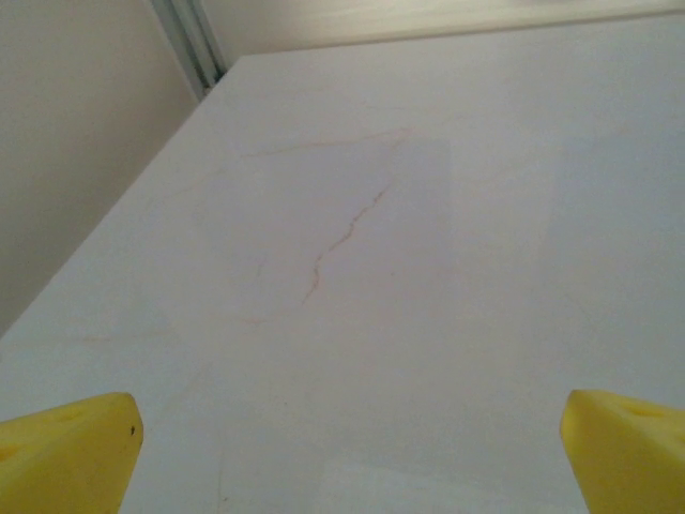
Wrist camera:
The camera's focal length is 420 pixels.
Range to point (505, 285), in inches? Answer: Around 8.0 in.
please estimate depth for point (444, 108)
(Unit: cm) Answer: Around 31.4 cm.
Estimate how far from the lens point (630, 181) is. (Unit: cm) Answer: Around 23.0 cm.
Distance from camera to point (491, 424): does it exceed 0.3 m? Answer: No.
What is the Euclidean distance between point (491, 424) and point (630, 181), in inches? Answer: Around 6.4 in.
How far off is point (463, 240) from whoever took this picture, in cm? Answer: Around 22.6 cm.
